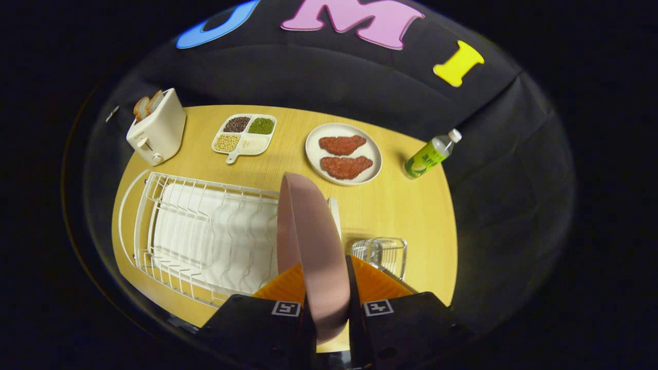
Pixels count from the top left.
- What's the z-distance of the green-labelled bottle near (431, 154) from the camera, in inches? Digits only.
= 13.8
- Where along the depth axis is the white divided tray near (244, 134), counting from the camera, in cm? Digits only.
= 36.7
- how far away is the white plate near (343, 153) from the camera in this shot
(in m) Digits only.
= 0.415
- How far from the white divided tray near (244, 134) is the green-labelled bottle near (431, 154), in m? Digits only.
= 0.468
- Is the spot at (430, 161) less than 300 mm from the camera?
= No.
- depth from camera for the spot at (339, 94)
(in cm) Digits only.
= 46.3
